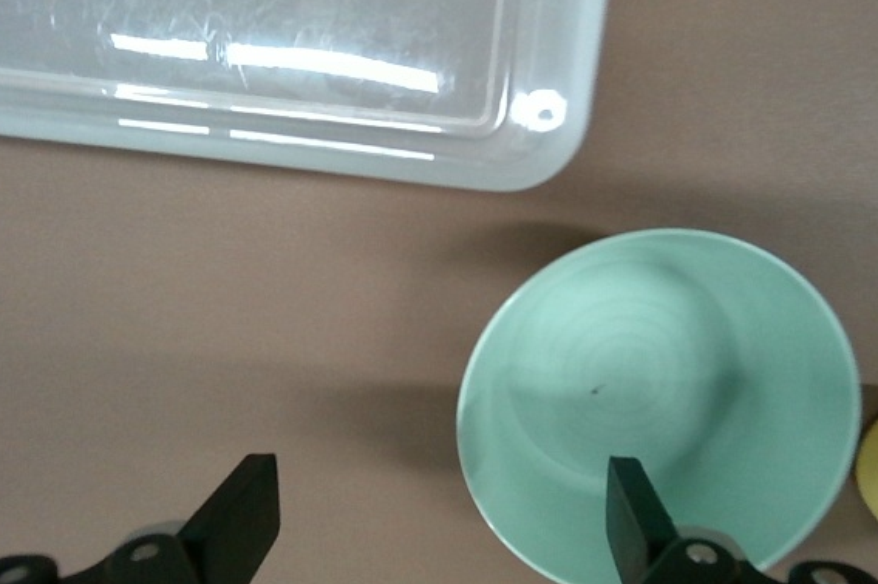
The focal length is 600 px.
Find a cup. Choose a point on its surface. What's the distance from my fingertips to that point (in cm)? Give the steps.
Where the fingertips would meet: pixel (441, 495), depth: about 16.4 cm
Cup: pixel (676, 348), depth: about 21.6 cm
Forward = object depth - fingertip depth = 21.6 - 16.4 = 5.2 cm
Right of the fingertips: about 8.1 cm
Down from the fingertips: about -3.4 cm
Total distance = sqrt(forward^2 + right^2 + down^2) = sqrt(5.2^2 + 8.1^2 + (-3.4)^2) = 10.2 cm
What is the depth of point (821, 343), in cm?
17.9
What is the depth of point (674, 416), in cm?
22.2
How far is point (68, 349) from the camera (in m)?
0.22
